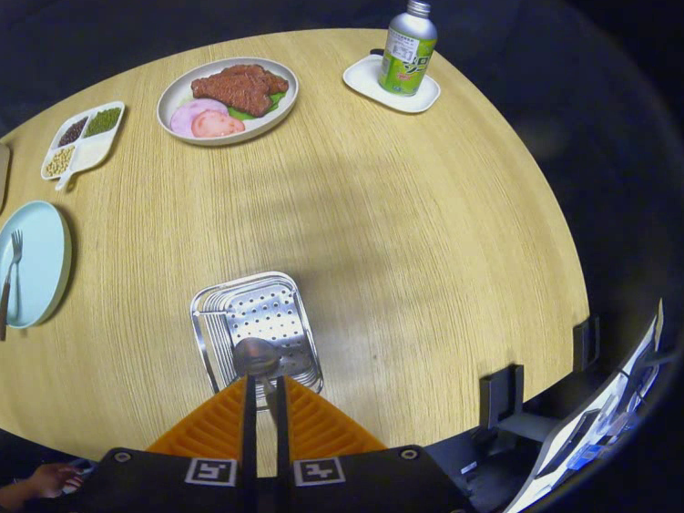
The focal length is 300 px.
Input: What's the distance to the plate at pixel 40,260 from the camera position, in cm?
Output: Maybe 25.2 cm.
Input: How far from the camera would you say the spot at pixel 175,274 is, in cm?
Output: The camera is 28.1 cm from the spot at pixel 175,274.
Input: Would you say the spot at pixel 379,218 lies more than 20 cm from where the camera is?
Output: yes
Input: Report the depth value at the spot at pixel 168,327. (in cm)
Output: Its depth is about 26.4 cm.
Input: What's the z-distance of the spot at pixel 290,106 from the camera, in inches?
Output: 12.9 in from the camera.
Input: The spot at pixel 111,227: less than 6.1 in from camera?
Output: no
